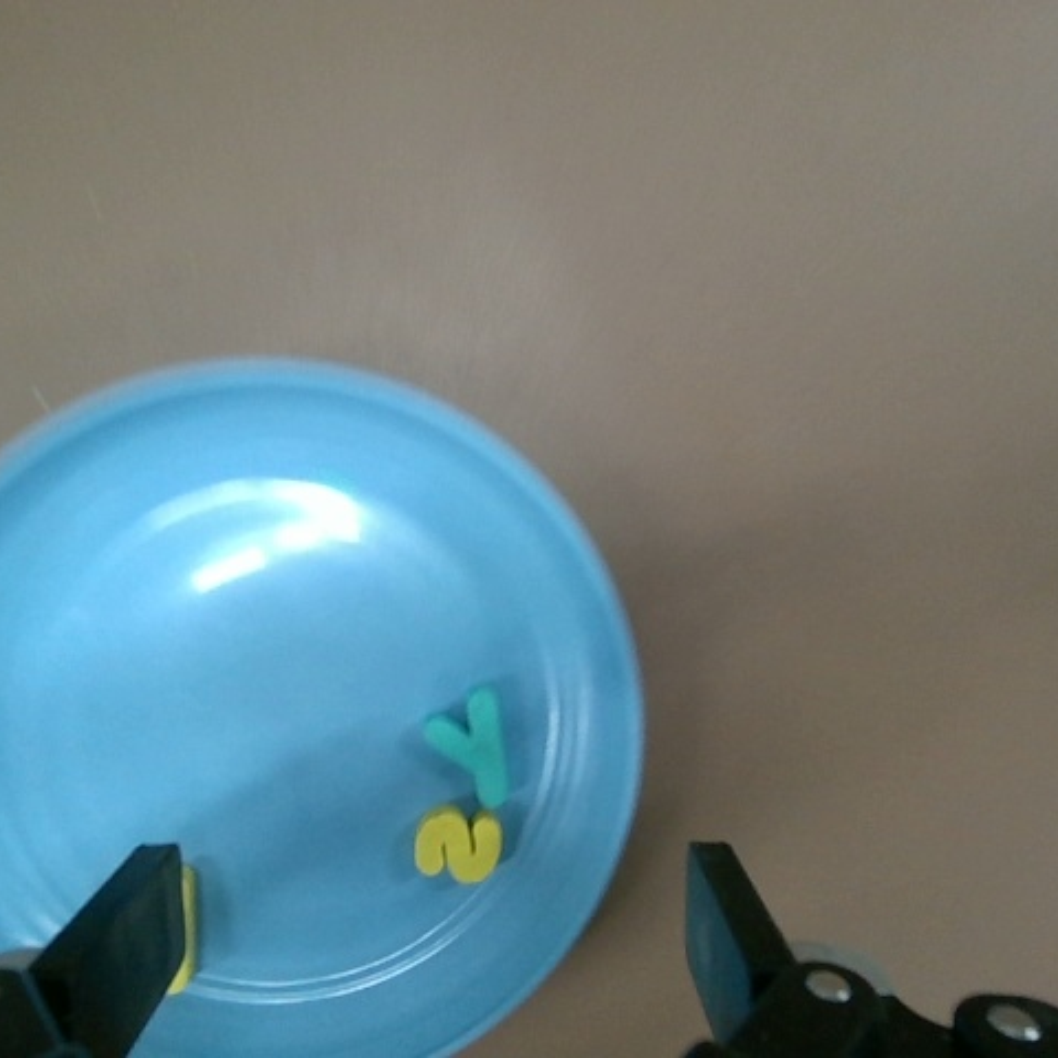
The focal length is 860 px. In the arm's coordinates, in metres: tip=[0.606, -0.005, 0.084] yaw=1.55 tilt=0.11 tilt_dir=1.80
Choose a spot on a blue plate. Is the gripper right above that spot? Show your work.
Blue plate: pixel (188, 622)
Where the gripper would land: (427, 743)
Offset right in the image ≈ -0.065 m
Offset up in the image ≈ 0.037 m
Image right, in the arm's axes = (cos(yaw), sin(yaw)) = (cos(1.55), sin(1.55)) = (0.021, 1.000)
Image up, in the arm's axes = (-sin(yaw), cos(yaw)) = (-1.000, 0.021)
Move = offset right * image right + offset up * image up = -0.065 * (0.021, 1.000) + 0.037 * (-1.000, 0.021) = (-0.038, -0.064) m
New position = tip + move = (0.606, -0.005) + (-0.038, -0.064) = (0.568, -0.069) m
Length of the move = sqrt((-0.038)^2 + (-0.064)^2) = 0.074 m
Lined up (within 0.02 m)? 0.074 >= 0.02, so no
